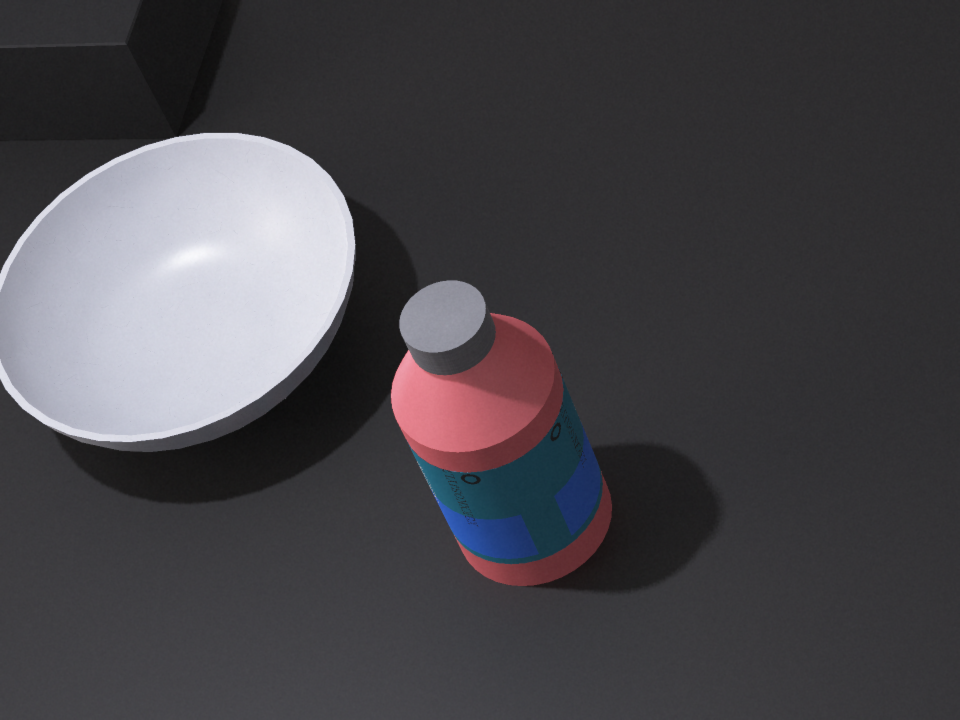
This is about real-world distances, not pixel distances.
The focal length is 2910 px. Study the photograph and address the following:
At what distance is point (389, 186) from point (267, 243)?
5.6cm

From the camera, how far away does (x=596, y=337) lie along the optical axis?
110.9 centimetres

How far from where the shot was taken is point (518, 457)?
99.1 centimetres

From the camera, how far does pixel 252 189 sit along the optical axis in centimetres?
117.1

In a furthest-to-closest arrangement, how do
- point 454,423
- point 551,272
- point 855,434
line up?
1. point 551,272
2. point 855,434
3. point 454,423

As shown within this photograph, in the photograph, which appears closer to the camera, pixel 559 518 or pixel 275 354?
pixel 559 518

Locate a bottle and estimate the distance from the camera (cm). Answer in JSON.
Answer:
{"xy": [498, 438], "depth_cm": 98.1}

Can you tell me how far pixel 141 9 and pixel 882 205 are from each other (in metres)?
0.32

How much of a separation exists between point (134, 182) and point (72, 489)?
0.13 metres

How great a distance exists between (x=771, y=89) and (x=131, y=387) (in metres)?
0.28

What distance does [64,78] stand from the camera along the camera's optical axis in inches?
47.80

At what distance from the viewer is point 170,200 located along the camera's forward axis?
3.873ft

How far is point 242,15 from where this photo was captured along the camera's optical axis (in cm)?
126.7

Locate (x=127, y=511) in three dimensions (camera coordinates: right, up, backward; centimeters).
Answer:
(-13.6, -5.8, -112.0)

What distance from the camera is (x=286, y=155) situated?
45.32 inches

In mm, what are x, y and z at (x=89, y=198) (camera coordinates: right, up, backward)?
(-157, 65, -1173)

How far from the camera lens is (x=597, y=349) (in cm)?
110.5

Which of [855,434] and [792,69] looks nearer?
[855,434]
